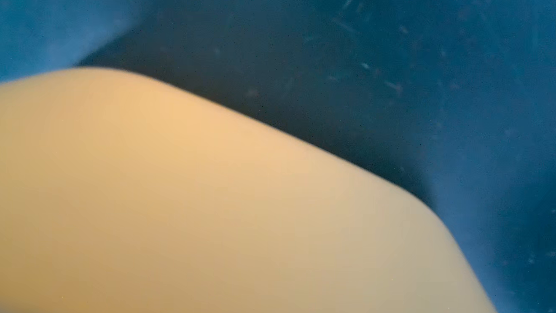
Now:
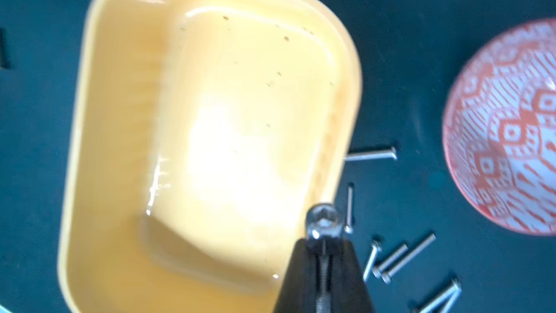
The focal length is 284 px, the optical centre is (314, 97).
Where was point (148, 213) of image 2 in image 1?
out of view
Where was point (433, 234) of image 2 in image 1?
out of view
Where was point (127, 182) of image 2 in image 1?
out of view
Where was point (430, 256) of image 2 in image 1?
out of view
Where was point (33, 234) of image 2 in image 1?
out of view
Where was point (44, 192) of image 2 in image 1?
out of view
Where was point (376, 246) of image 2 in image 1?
out of view
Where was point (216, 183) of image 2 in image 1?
out of view
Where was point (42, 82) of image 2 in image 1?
out of view
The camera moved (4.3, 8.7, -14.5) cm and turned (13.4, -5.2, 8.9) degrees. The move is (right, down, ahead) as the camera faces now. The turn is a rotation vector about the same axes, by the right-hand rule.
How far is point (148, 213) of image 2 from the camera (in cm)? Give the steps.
Same point in image 1: out of view, so can't triangulate
Depth by eye: about 25.0 cm
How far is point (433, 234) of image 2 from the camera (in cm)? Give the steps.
Same point in image 1: out of view, so can't triangulate
Depth by eye: about 23.3 cm
